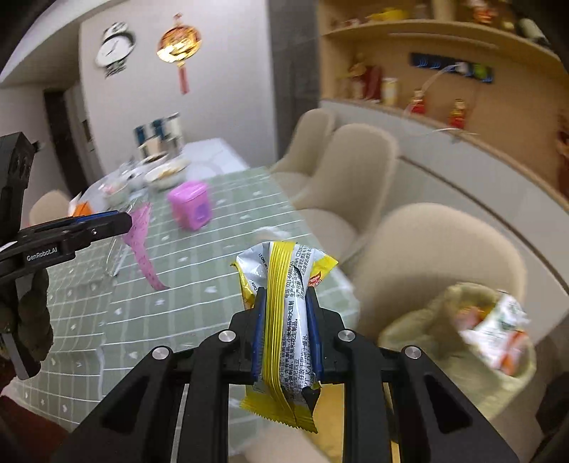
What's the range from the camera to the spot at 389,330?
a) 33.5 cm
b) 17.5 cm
a)

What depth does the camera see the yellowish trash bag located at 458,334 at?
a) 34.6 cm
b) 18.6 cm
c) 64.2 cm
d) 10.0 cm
b)

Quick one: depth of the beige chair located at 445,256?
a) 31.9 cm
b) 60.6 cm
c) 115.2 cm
a)

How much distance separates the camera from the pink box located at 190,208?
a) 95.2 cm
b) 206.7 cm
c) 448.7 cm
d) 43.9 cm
d)

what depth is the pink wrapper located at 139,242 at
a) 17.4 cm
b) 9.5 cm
a)

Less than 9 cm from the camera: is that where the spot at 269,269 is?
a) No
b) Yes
a)

